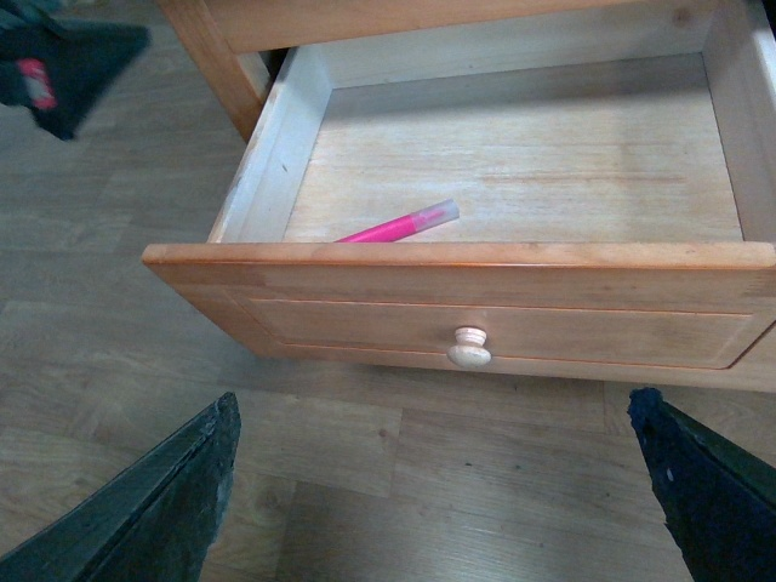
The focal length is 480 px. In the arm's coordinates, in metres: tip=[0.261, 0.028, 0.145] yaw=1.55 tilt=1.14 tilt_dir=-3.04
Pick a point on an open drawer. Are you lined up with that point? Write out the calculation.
Open drawer: at (461, 255)
Spot straight below the gripper: (516, 579)
Gap right in the image ≈ 0.004 m
Gap up in the image ≈ 0.104 m
Image right, in the arm's axes = (cos(yaw), sin(yaw)) = (cos(1.55), sin(1.55)) = (0.021, 1.000)
Image up, in the arm's axes = (-sin(yaw), cos(yaw)) = (-1.000, 0.021)
Move = gap right · image right + gap up · image up = 0.004 · (0.021, 1.000) + 0.104 · (-1.000, 0.021) = (-0.104, 0.006) m
Goal = tip + move = (0.261, 0.028) + (-0.104, 0.006) = (0.157, 0.034) m
Length of the move = √((-0.104)² + 0.006²) = 0.104 m
Lined up (within 0.02 m)? 0.104 ≥ 0.02, so no
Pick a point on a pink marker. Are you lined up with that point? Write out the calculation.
Pink marker: at (395, 226)
Spot straight below the gripper: (516, 579)
Gap right in the image ≈ -0.049 m
Gap up in the image ≈ 0.211 m
Image right, in the arm's axes = (cos(yaw), sin(yaw)) = (cos(1.55), sin(1.55)) = (0.021, 1.000)
Image up, in the arm's axes = (-sin(yaw), cos(yaw)) = (-1.000, 0.021)
Move = gap right · image right + gap up · image up = -0.049 · (0.021, 1.000) + 0.211 · (-1.000, 0.021) = (-0.212, -0.045) m
Goal = tip + move = (0.261, 0.028) + (-0.212, -0.045) = (0.049, -0.017) m
Length of the move = √((-0.212)² + (-0.045)²) = 0.217 m
Lined up (within 0.02 m)? 0.217 ≥ 0.02, so no
